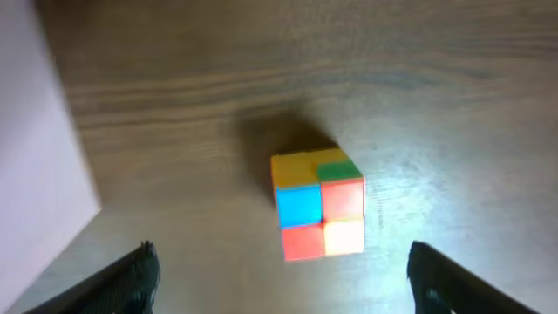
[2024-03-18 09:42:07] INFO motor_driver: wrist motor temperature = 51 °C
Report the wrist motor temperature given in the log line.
The wrist motor temperature is 51 °C.

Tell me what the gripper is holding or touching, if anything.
The gripper isn't holding or touching anything.

How far does the multicoloured cube at (318,205) sit from point (390,82), in meters?
0.097 m

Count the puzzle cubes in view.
There is one puzzle cube.

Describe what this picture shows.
A small multicoloured puzzle cube sits on a dark wooden surface between two dark gripper fingertips, with a pale flat object along the left edge.

